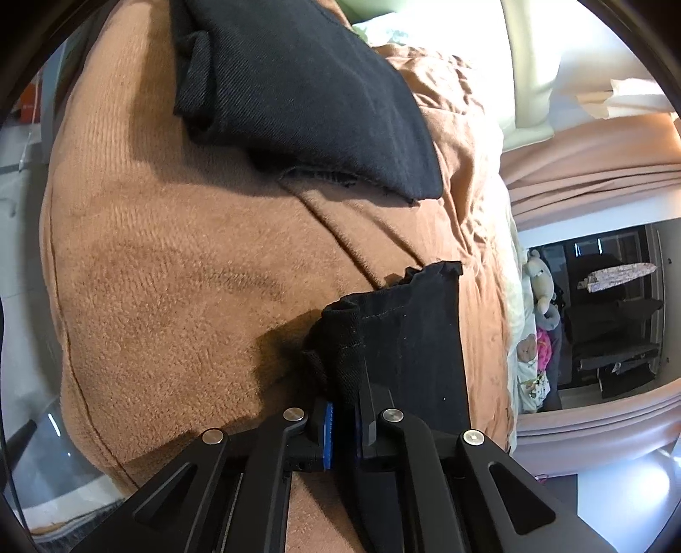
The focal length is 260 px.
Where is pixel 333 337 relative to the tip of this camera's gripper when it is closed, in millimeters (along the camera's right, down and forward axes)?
(-3, -18, -27)

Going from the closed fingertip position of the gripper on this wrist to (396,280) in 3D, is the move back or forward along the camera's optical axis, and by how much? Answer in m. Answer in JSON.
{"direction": "forward", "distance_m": 0.070}

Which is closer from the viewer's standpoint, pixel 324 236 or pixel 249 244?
pixel 249 244

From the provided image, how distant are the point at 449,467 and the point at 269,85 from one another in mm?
142

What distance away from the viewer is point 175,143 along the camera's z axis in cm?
7.0

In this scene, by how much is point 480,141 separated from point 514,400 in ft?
4.438

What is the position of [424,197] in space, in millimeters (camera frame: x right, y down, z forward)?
(88, -102, 251)

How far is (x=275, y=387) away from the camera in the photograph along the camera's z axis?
98 millimetres

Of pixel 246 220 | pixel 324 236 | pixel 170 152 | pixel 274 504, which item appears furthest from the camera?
pixel 324 236

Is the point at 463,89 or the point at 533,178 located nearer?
the point at 463,89

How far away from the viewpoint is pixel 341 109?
0.114 meters

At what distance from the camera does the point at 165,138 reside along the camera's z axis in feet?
0.219

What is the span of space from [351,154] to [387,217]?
10.3 cm

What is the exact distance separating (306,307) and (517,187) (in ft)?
5.048

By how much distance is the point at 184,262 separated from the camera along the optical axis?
0.074m

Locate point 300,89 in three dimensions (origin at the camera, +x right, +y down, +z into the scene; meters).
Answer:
(-0.017, -0.087, 0.085)

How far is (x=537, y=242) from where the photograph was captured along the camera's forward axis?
1.206 metres

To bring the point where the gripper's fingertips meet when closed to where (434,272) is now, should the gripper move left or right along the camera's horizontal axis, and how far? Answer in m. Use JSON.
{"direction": "right", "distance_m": 0.082}

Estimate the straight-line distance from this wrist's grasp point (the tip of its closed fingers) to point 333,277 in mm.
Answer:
45

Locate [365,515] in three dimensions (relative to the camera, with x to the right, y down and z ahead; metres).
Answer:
(0.014, 0.122, 0.106)

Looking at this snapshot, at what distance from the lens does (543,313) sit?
49.22 inches

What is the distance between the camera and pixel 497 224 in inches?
31.74

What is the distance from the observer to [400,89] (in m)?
0.231

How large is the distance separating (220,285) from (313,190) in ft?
0.247

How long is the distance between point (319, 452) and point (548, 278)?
5.665ft

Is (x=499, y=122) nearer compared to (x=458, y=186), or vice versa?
(x=458, y=186)

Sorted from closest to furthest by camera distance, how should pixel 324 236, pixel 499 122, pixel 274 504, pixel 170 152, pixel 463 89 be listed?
pixel 274 504 < pixel 170 152 < pixel 324 236 < pixel 463 89 < pixel 499 122
